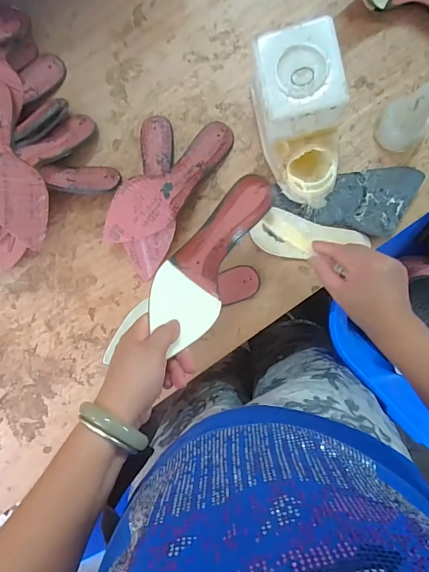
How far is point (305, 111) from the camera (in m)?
0.459
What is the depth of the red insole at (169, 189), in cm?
56.9
